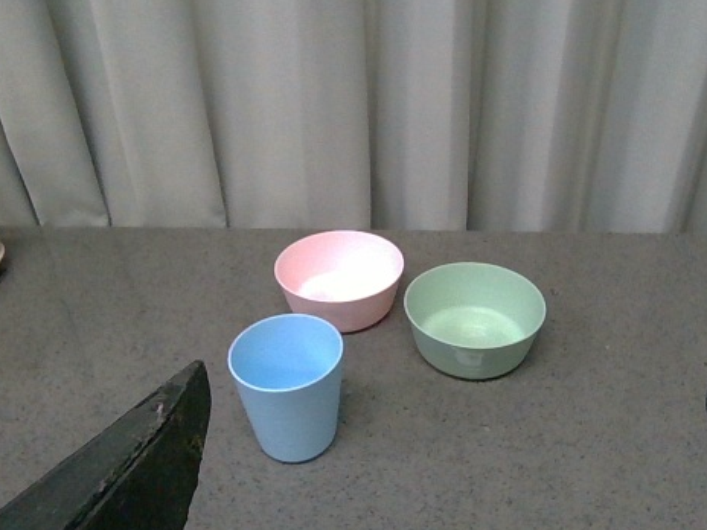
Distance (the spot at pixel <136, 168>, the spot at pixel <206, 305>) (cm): 20
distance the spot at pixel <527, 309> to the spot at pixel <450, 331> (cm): 7
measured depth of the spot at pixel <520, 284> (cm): 53
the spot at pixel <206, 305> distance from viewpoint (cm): 60
